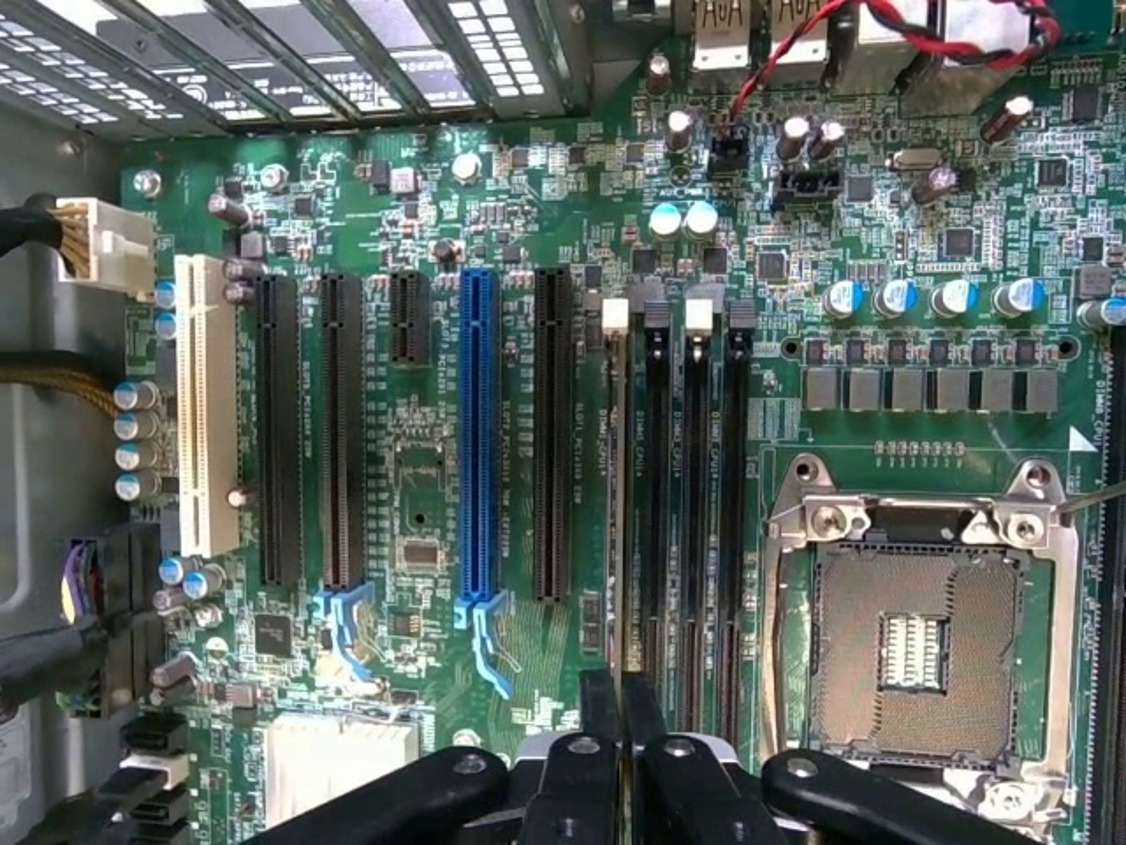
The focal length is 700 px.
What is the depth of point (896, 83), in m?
0.17
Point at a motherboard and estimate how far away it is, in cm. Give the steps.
Position in the image: (671, 395)
Endpoints: (131, 442), (1107, 442)
Size in the image = 1107 - 131 = 976 px
Actual size: about 27.1 cm
Depth = focal length * actual size / size in the image = 700 * 27.1 / 976 = 19.4 cm
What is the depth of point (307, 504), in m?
0.21
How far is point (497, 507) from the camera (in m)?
0.20
